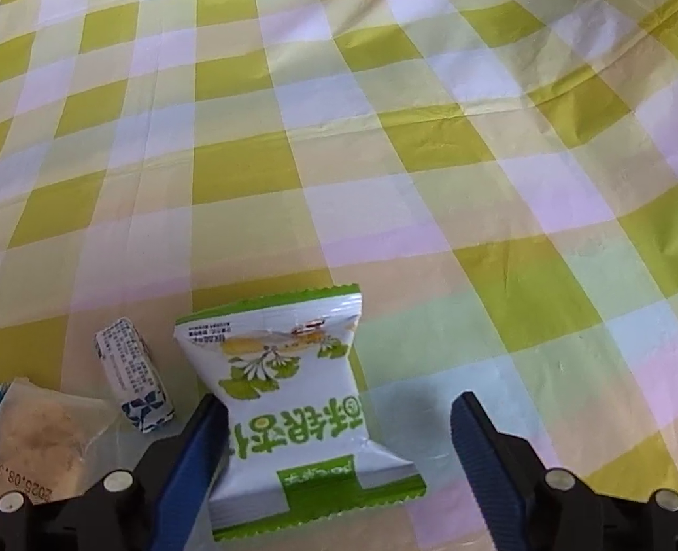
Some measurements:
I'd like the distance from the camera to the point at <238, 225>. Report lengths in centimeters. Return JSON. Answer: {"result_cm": 18.0}
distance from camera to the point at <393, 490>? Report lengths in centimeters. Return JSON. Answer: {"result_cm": 9.5}
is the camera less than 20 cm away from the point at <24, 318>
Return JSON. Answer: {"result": true}
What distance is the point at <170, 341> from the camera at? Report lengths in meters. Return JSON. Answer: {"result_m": 0.138}
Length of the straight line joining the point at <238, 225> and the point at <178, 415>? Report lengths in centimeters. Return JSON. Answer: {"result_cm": 9.2}
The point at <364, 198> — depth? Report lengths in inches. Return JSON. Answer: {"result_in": 7.7}
